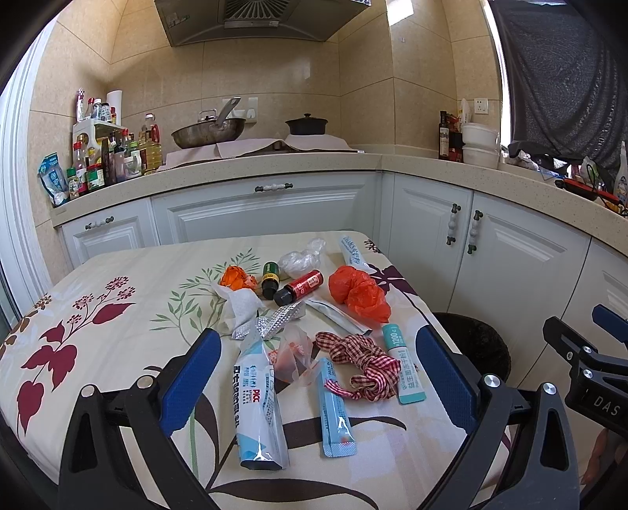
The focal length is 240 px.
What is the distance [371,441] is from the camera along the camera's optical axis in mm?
135

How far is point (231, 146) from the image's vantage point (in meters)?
0.703

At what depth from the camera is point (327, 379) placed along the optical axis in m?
0.176

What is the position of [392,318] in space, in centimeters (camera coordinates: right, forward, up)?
(8.6, 26.4, -6.3)

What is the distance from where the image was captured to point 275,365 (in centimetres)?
18.5

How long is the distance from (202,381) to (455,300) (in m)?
0.720

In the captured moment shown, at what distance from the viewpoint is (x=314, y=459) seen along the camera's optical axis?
0.124m

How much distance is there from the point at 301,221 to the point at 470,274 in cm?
55.4

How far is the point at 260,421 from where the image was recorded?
0.130 meters

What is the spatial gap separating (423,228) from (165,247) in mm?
738

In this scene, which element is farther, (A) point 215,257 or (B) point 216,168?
(B) point 216,168

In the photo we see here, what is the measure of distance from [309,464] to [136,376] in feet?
0.607

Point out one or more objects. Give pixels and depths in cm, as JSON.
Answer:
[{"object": "orange plastic bag", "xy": [359, 292], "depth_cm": 25.3}, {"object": "checked ribbon", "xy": [359, 363], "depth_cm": 18.8}, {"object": "big white-and-blue pouch", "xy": [255, 404], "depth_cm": 14.1}, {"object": "worktop", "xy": [117, 298], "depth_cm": 29.3}, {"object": "blue sachet", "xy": [335, 408], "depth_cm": 15.4}]

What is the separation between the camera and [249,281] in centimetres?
28.8

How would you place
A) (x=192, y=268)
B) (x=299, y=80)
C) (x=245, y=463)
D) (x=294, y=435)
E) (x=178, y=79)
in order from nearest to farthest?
(x=245, y=463), (x=294, y=435), (x=192, y=268), (x=178, y=79), (x=299, y=80)

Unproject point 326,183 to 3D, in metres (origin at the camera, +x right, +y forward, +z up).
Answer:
(0.031, 0.773, 0.266)

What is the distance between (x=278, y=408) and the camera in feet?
0.528

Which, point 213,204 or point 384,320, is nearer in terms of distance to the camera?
point 384,320
